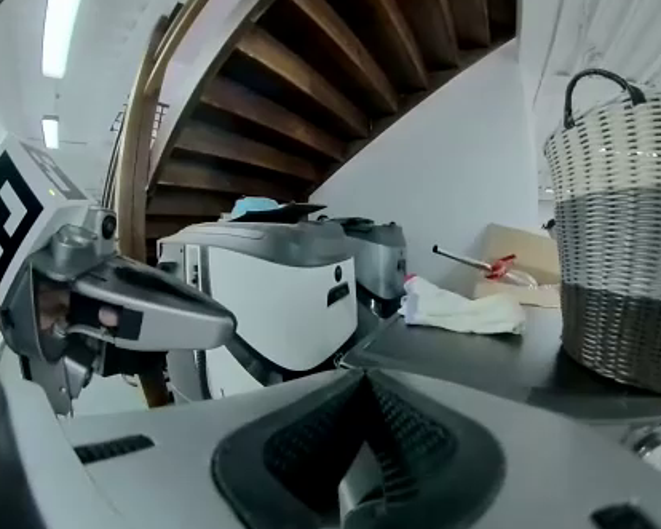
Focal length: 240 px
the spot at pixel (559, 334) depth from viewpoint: 37.4cm.
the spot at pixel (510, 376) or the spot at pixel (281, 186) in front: The spot at pixel (510, 376).
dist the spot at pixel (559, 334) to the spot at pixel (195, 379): 103.2cm.
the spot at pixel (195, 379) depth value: 72.4cm.
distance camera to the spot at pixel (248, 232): 63.7cm.
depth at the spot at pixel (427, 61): 124.0cm.
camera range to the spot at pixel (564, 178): 28.2cm.
